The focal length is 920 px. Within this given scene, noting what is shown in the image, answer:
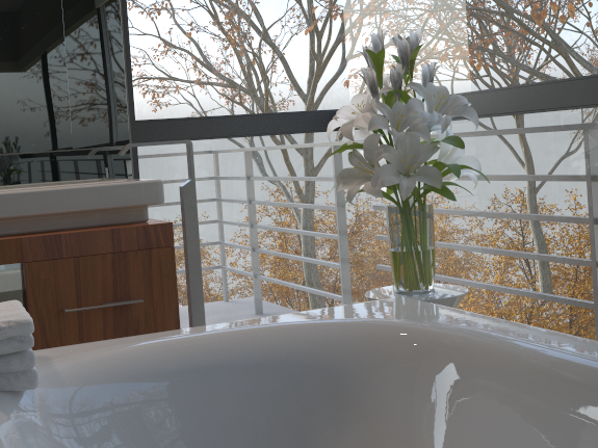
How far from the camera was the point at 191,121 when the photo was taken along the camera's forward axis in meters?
3.67

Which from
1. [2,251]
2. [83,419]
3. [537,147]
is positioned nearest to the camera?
[83,419]

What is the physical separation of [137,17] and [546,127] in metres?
2.96

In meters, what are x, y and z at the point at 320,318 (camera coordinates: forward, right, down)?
(2.33, 0.05, 0.24)

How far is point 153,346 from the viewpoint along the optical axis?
2.15m

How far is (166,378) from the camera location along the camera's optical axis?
2.10 m

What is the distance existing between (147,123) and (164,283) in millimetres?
756

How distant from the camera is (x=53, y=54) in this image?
338cm

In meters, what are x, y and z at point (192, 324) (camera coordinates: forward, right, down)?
(3.40, -0.39, 0.37)

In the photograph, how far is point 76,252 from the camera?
301 centimetres

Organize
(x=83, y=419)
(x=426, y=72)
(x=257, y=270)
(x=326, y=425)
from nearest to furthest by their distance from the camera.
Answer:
(x=83, y=419), (x=326, y=425), (x=426, y=72), (x=257, y=270)

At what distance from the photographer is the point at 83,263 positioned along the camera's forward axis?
303 centimetres

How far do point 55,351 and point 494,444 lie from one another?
988 mm

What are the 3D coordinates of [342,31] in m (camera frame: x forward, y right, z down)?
(24.38, 1.16, -5.12)

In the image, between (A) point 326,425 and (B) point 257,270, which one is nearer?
(A) point 326,425

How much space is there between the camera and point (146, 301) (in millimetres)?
3126

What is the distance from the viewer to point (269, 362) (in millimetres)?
2196

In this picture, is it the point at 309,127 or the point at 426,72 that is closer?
the point at 426,72

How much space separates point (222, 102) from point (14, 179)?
298cm

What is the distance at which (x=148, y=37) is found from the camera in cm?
604

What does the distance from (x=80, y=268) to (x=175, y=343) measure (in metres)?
0.96

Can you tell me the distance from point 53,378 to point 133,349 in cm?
23

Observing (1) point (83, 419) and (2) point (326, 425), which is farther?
(2) point (326, 425)
